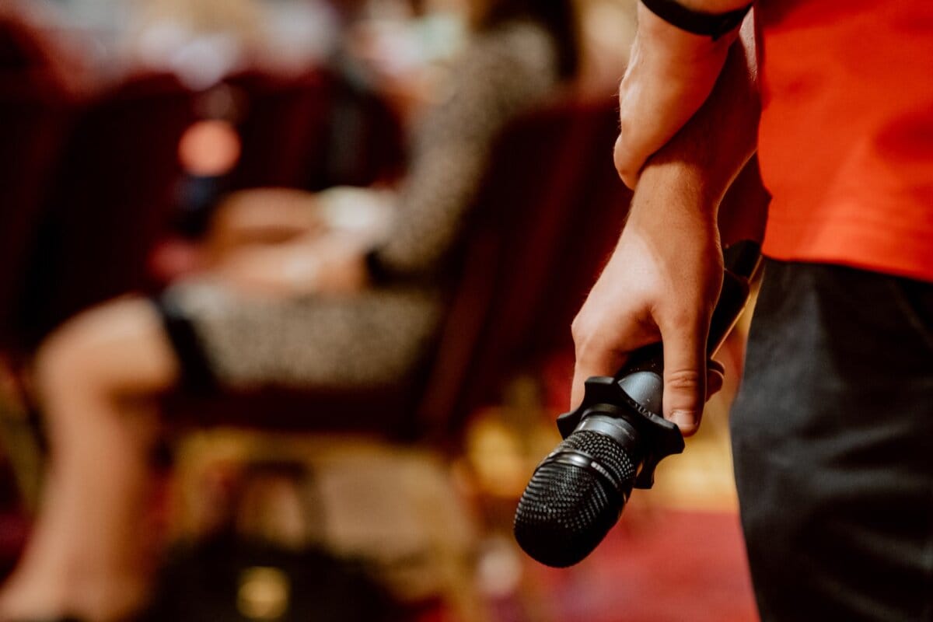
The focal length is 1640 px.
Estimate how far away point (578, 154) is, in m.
2.115
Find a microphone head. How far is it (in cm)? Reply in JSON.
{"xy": [574, 499], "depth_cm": 80.0}
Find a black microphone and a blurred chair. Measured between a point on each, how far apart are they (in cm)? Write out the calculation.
Black microphone: pixel (615, 439), depth ≈ 82.4 cm
Blurred chair: pixel (475, 300), depth ≈ 225.6 cm
Offset across the image ≈ 10.1 cm
Depth offset = 225.6 − 82.4 = 143.2 cm
Total distance = √(offset across the image² + depth offset²) = √(10.1² + 143.2²) = 143.6 cm
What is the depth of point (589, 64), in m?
2.249
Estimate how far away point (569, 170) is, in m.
2.145
